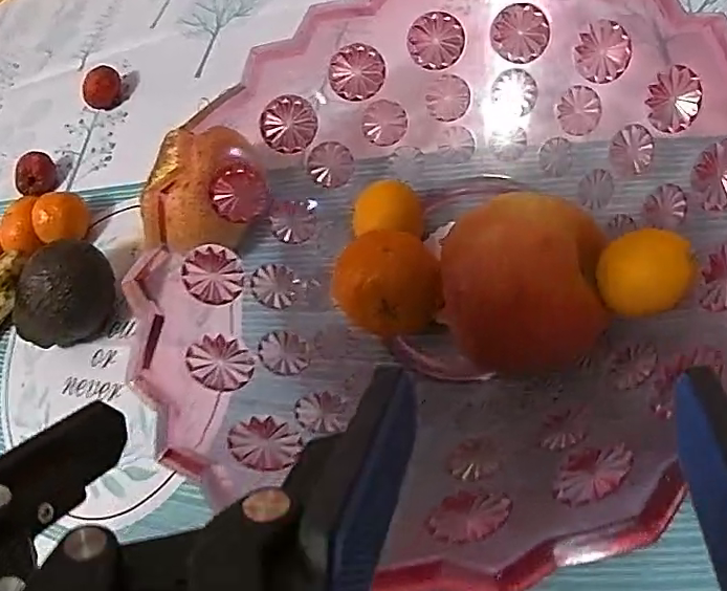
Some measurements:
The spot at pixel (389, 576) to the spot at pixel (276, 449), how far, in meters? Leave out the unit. 0.074
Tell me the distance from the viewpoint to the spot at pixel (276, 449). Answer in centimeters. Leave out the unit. 23.6
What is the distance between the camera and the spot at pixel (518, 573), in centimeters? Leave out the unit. 16.4
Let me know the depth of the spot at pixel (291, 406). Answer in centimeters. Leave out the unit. 25.9
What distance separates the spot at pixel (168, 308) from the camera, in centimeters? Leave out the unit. 27.0
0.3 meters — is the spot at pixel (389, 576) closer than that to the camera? Yes.
